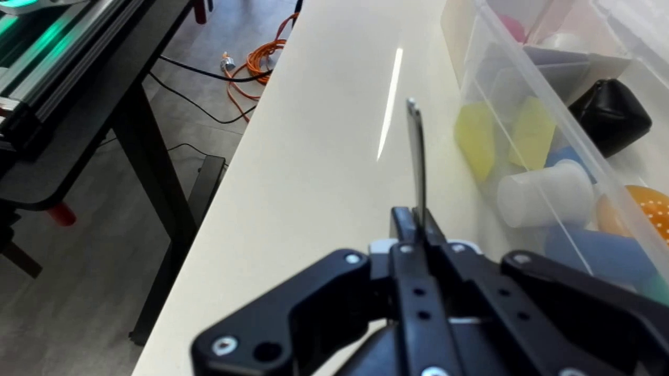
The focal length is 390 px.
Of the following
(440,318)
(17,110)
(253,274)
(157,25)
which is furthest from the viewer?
(157,25)

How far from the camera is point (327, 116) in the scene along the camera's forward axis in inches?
13.08

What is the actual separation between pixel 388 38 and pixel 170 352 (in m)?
0.348

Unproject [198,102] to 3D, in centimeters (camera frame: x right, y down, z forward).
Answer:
(-51.7, -32.4, 147.7)

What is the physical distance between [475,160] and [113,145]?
52.85 inches

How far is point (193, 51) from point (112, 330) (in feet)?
3.769

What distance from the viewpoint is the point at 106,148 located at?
4.316ft

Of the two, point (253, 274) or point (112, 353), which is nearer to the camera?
point (253, 274)

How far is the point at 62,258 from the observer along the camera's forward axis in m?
1.092

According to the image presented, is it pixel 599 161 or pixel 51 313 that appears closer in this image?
pixel 599 161

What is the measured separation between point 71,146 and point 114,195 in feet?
3.013

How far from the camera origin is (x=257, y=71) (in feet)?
5.169

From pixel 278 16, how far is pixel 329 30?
5.302 feet

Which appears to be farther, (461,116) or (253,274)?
(461,116)

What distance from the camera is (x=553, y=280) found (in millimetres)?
109

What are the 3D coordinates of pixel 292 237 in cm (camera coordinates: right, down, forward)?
(-2.8, 3.4, 26.3)

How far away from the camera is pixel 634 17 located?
1.218 ft

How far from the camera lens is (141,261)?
1113 millimetres

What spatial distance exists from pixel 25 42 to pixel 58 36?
0.106 feet

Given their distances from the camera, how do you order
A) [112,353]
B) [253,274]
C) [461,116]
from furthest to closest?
1. [112,353]
2. [461,116]
3. [253,274]

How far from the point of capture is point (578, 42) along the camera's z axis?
349mm

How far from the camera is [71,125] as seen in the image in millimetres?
415

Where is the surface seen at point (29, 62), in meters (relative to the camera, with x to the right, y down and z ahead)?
(-0.321, -0.132, 0.411)
